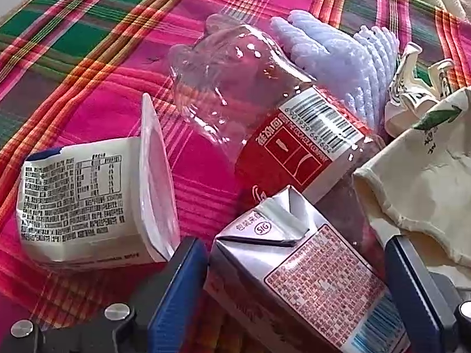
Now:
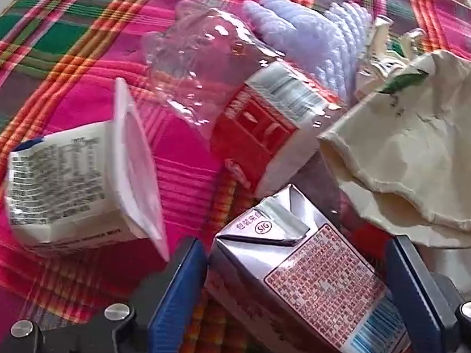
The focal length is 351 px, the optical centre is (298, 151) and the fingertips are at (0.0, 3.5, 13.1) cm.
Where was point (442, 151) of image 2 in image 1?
[470, 190]
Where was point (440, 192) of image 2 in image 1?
[467, 232]
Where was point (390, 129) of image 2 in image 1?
[422, 165]
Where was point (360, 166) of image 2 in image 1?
[391, 203]
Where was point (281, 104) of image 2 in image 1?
[315, 134]
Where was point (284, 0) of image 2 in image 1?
[313, 19]
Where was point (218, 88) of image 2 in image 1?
[245, 108]
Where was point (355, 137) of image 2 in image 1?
[389, 173]
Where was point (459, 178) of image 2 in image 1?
out of view
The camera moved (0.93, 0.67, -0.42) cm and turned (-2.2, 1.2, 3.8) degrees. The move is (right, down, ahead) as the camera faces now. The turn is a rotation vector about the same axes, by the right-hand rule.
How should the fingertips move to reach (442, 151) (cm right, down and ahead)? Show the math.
In image 1: (470, 190)
Lens distortion: too large to triangulate
Estimated depth ≈ 13.8 cm
Right of the camera ≈ 6.0 cm
Down from the camera ≈ 0.0 cm
Offset = (right, down, depth) - fingertips = (6.0, 0.0, 13.8) - (0.0, 3.5, 13.1) = (6.0, -3.5, 0.7) cm
Is that point where the fingertips would close? no
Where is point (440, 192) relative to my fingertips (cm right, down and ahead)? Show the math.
In image 1: (467, 232)
Lens distortion: too large to triangulate
Estimated depth ≈ 12.8 cm
Right of the camera ≈ 5.5 cm
Down from the camera ≈ 1.6 cm
Offset = (right, down, depth) - fingertips = (5.5, 1.6, 12.8) - (0.0, 3.5, 13.1) = (5.5, -1.9, -0.3) cm
Is that point where the fingertips would close? no
